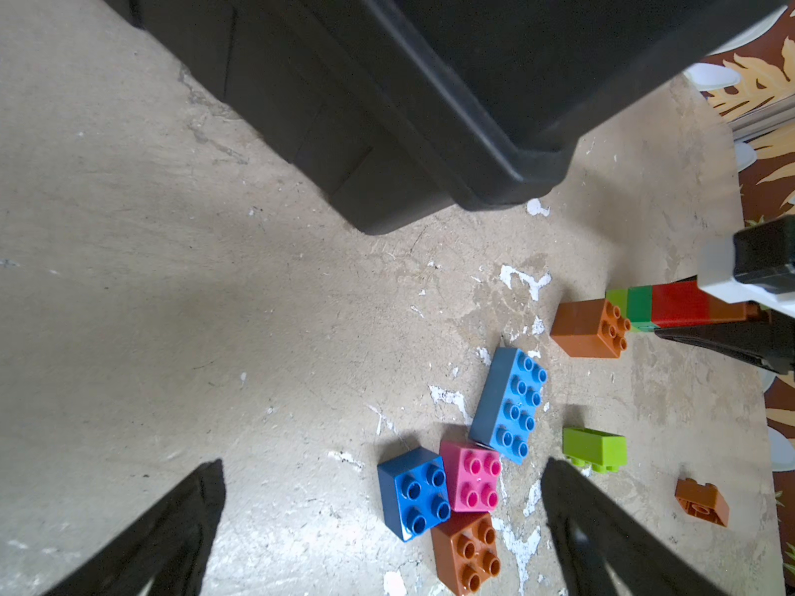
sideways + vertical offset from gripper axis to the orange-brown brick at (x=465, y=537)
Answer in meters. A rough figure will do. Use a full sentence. Lining up the fingers on the orange-brown brick at (x=465, y=537) means moving them 0.04 m to the right and 0.11 m down.
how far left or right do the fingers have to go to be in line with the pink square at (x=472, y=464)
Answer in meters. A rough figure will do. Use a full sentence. The off-center distance of the pink square at (x=472, y=464) from the gripper centerline is 0.05 m to the right.
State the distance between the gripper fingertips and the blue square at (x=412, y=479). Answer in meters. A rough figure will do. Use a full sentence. The blue square at (x=412, y=479) lies roughly 0.09 m from the fingertips.
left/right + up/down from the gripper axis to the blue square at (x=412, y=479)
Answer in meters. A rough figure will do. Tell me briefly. Move 0.01 m to the right and 0.07 m down.
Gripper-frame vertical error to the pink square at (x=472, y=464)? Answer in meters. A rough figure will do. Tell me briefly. The gripper should go 0.08 m down.
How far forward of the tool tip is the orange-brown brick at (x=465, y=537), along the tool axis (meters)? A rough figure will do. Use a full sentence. Depth-wise, along the approach, the orange-brown brick at (x=465, y=537) lies in front of the fingers by 0.05 m.
